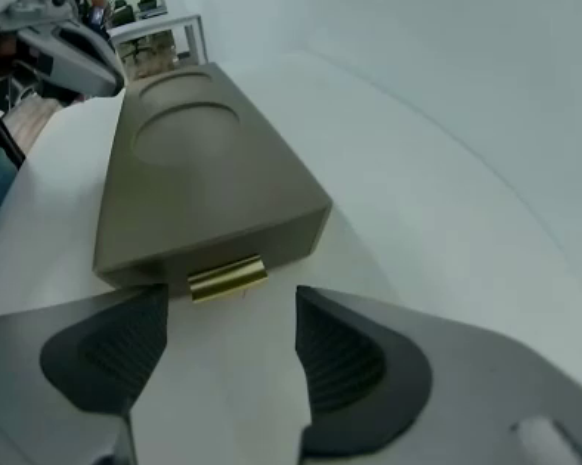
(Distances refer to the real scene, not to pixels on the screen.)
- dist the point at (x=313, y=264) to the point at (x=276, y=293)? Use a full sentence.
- The 3D distance between the point at (x=313, y=264) and the point at (x=276, y=293) comes to 0.033 m.
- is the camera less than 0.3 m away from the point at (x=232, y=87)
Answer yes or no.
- Yes
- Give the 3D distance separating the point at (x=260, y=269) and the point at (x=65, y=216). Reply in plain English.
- Straight-line distance, the point at (x=260, y=269) to the point at (x=65, y=216): 0.222 m.
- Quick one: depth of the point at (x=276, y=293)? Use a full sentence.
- The estimated depth of the point at (x=276, y=293) from the camera is 0.159 m.
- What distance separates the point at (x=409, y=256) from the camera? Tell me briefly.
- The point at (x=409, y=256) sits 0.181 m from the camera.
